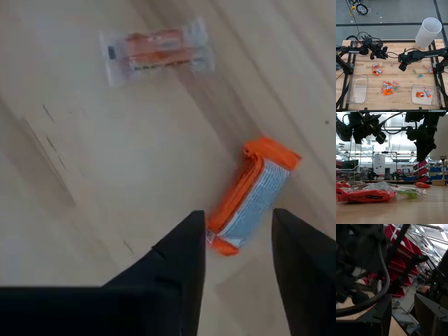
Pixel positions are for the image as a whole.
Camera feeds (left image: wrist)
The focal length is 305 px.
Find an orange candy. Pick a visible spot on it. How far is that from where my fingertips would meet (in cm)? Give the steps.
Where the fingertips would meet: pixel (232, 221), depth ≈ 10.9 cm
Orange candy: pixel (253, 195), depth ≈ 20.3 cm
Ahead = object depth - fingertip depth = 20.3 - 10.9 = 9.4 cm
Right of the fingertips ≈ 2.3 cm
Down from the fingertips ≈ -0.1 cm
Total distance = sqrt(ahead^2 + right^2 + down^2) = sqrt(9.4^2 + 2.3^2 + (-0.1)^2) = 9.7 cm
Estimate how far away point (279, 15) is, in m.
0.219
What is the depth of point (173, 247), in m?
0.076
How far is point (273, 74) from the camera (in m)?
0.218
